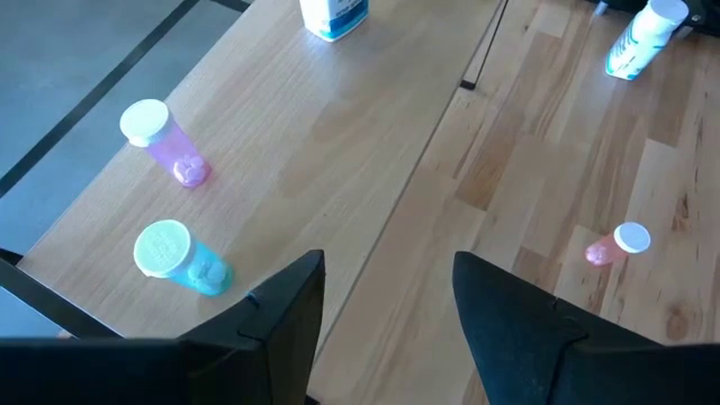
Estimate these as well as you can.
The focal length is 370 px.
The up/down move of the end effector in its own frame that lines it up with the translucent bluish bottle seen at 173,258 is 2.2 centimeters down.
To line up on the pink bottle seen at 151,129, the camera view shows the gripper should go up.
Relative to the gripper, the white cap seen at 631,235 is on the right.
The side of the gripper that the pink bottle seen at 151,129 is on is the left.
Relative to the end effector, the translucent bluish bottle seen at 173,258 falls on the left.
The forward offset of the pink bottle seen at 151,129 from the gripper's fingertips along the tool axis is 9.7 centimeters.
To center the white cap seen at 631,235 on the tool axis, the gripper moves 22.2 centimeters right and 7.6 centimeters down.
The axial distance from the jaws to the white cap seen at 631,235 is 18.9 centimeters.
